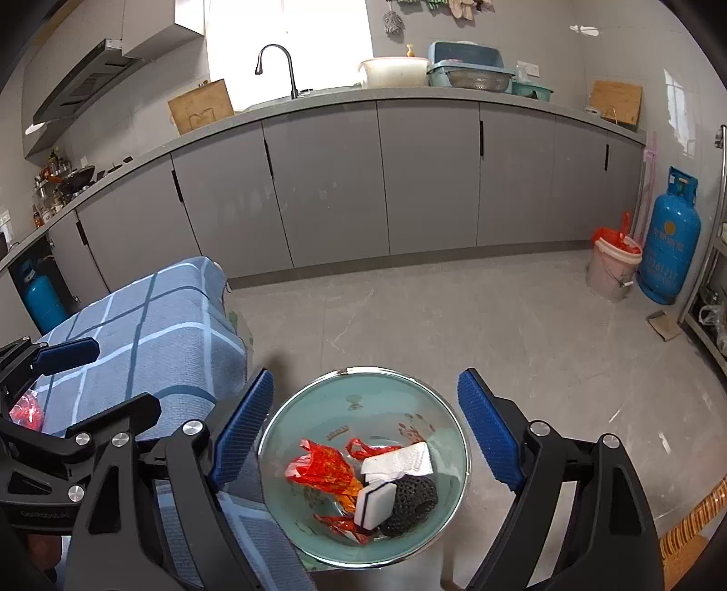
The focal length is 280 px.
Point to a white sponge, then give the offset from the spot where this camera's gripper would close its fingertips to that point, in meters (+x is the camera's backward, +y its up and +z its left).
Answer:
[375,500], offset (-0.148, -0.208, -0.013)

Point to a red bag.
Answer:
(606,236)

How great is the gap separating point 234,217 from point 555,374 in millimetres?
1314

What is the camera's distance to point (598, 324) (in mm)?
816

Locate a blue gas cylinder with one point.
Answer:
[670, 246]

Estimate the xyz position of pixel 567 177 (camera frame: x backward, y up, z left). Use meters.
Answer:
(-0.993, 0.584, -0.978)

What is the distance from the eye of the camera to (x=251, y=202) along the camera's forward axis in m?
1.022

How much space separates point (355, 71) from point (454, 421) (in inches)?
64.84

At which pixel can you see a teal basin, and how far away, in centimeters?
(400,400), 33.0 centimeters

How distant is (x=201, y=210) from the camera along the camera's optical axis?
39.72 inches

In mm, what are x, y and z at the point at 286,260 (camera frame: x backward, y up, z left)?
(-1191, 169, 338)

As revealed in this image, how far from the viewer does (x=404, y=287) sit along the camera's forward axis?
3.751ft

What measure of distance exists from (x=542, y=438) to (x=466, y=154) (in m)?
1.139

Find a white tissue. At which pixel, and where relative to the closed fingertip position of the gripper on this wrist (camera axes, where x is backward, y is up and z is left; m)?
(400, 459), offset (-0.225, -0.194, -0.051)

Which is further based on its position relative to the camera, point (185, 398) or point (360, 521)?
point (360, 521)

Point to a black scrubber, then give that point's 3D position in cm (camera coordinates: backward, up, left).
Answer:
[411,500], at (-29.0, -25.9, -6.1)

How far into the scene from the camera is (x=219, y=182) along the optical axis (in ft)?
3.127

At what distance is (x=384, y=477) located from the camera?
348 mm

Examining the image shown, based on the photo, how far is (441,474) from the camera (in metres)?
0.291

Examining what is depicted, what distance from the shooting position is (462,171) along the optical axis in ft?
3.275

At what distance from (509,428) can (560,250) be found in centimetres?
161.1

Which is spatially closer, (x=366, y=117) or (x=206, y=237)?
(x=366, y=117)

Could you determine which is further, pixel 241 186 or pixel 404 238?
pixel 404 238
